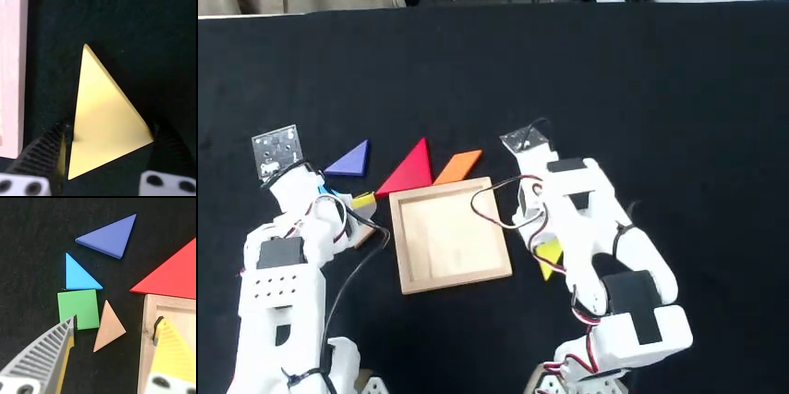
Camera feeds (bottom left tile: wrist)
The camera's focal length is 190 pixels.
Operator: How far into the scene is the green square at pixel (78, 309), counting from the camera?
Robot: 16.6 centimetres.
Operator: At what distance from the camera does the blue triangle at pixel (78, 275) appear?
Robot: 17.0 centimetres.
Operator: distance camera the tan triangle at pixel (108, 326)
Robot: 16.9 centimetres.
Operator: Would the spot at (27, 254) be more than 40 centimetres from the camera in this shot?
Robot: No.
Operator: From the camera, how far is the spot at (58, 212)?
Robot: 18.1 centimetres.
